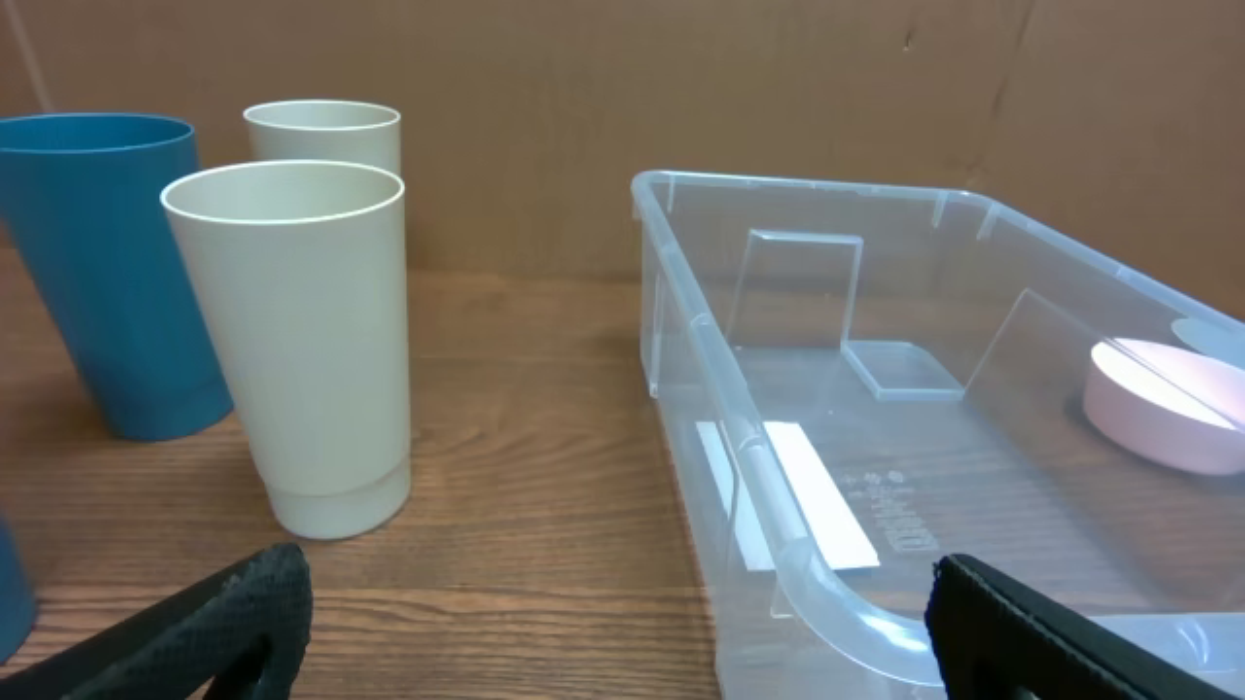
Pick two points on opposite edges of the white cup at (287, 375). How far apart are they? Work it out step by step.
True span ≈ 17.6 cm
Endpoints: (282, 162), (292, 531)
Span in pixels = √((292 − 282)² + (531 − 162)²) = 369 px
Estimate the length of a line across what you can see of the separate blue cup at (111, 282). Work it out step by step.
True span ≈ 17.8 cm
Endpoints: (88, 113), (133, 438)
Span in pixels = √((133 − 88)² + (438 − 113)²) = 328 px
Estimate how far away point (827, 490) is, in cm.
36.5
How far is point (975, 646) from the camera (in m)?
0.083
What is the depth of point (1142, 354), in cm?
35.4
